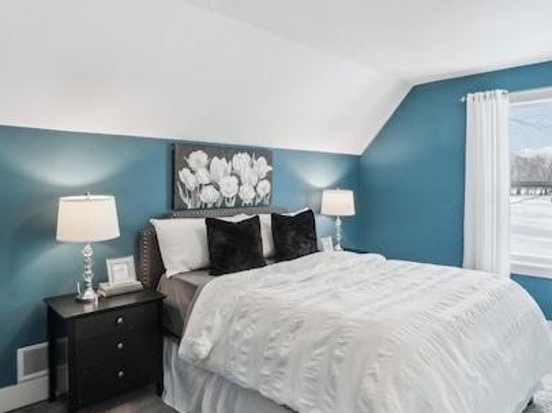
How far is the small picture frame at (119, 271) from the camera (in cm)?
280.7
